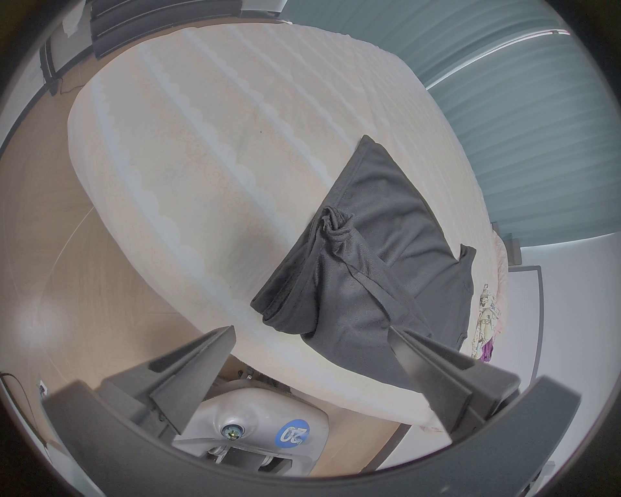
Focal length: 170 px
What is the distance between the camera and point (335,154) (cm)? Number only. 19.0
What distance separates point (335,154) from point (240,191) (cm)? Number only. 12.6
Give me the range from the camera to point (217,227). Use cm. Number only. 12.2
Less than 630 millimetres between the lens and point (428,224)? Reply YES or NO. YES
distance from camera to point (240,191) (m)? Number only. 0.133
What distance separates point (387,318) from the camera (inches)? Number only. 7.6
